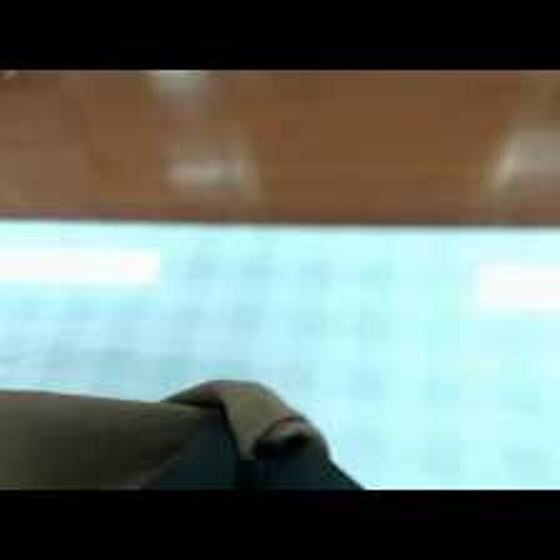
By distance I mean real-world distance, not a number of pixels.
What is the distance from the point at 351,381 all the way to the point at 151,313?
0.274 metres

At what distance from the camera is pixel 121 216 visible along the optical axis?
85.2 cm

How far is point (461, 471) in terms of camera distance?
0.566m

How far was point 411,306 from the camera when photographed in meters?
0.686

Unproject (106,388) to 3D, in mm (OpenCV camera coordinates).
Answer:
(-167, 95, 699)

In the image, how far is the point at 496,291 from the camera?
670 millimetres

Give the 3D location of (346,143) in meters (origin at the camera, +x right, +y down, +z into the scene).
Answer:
(0.143, -0.232, 0.794)

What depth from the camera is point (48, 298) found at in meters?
0.799

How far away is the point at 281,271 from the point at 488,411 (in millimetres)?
299

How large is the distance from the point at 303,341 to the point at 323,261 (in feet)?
0.393

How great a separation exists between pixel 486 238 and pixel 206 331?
0.368 m

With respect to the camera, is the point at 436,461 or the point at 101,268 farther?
the point at 101,268

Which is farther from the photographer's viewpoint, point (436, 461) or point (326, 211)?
point (326, 211)

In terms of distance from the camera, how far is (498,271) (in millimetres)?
686

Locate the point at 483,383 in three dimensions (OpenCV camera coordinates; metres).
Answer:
(0.257, 0.078, 0.613)

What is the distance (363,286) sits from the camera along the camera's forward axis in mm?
713

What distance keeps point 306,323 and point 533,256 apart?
0.283 meters

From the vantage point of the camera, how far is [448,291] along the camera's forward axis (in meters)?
0.683

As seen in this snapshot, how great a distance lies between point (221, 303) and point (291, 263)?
106 mm

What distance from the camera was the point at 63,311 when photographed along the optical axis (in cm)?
78.0
